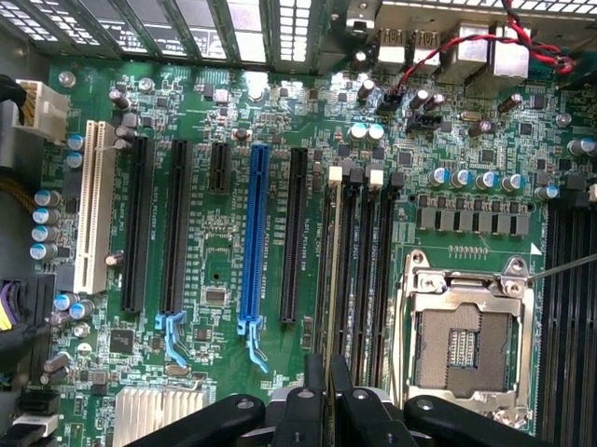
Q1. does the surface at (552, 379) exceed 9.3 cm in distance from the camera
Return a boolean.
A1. True

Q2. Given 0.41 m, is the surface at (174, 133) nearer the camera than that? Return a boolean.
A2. True

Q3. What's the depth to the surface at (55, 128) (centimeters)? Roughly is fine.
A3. ~18 cm

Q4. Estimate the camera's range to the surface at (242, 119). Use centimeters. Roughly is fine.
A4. ~20 cm

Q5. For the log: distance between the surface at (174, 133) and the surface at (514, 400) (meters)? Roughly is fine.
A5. ~0.23 m

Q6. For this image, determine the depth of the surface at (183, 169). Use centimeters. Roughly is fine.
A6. ~19 cm

